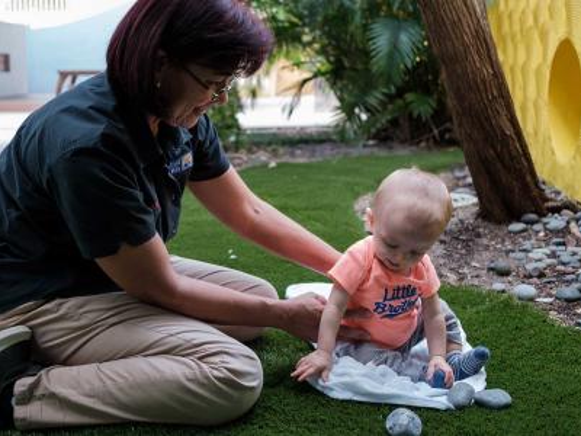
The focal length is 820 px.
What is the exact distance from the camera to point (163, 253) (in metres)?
1.91

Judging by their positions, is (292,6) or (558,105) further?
(292,6)

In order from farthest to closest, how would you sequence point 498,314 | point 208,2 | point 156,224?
point 498,314, point 156,224, point 208,2

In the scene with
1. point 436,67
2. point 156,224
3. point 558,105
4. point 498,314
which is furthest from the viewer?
point 436,67

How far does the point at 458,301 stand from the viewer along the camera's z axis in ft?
9.83

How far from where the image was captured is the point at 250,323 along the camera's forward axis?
2087 mm

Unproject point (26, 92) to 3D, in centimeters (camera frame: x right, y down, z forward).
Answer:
(-667, -318, 2077)

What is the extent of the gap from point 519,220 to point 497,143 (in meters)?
0.46

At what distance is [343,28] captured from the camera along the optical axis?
776cm

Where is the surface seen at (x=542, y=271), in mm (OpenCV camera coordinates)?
(1052, 221, 3414)

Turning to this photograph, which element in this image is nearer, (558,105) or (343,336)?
(343,336)

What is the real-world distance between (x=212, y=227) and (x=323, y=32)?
4.08m

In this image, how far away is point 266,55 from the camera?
191cm

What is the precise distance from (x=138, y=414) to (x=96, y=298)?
12.3 inches

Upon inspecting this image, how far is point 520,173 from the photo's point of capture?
4.08 m

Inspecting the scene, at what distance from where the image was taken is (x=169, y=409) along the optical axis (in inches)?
75.5

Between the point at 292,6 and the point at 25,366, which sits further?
the point at 292,6

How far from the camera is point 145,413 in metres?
1.93

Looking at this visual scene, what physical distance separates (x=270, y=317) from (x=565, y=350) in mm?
955

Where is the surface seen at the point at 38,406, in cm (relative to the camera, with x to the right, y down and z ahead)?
(-59, 44, 193)

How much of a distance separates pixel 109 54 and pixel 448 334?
1.23 m

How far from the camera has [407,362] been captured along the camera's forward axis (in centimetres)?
226

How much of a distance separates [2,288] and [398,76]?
18.3 ft
